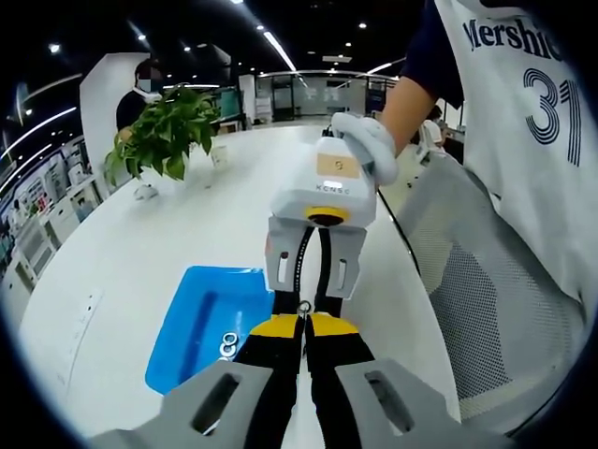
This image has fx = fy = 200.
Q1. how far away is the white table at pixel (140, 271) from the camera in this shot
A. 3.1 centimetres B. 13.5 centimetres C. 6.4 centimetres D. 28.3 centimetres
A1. D

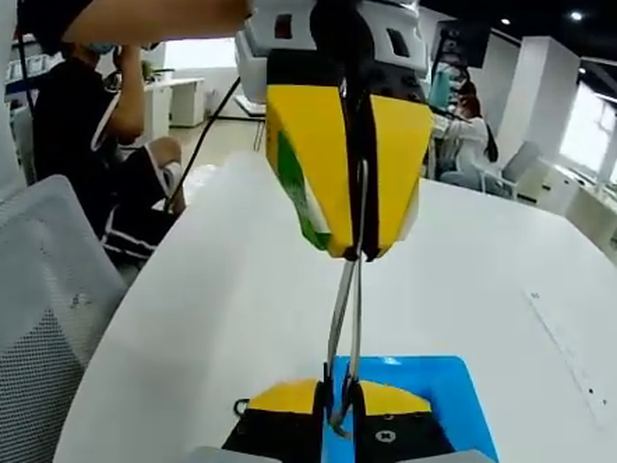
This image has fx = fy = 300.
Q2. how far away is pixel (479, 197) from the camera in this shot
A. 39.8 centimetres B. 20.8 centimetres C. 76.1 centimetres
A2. C

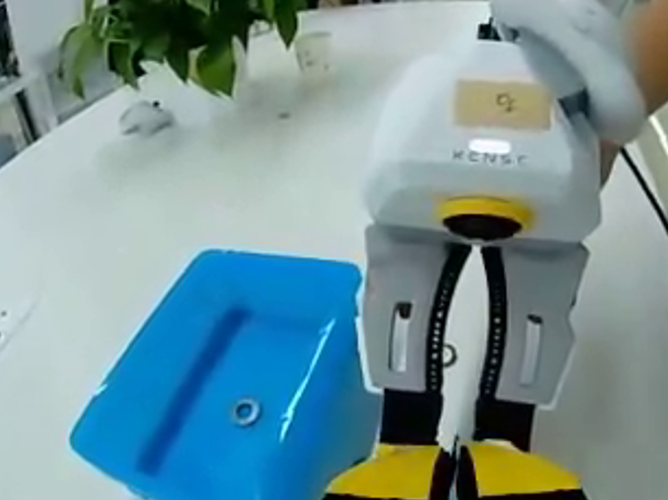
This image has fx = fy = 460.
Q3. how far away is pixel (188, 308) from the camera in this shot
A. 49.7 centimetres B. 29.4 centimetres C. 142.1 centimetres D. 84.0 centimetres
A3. B

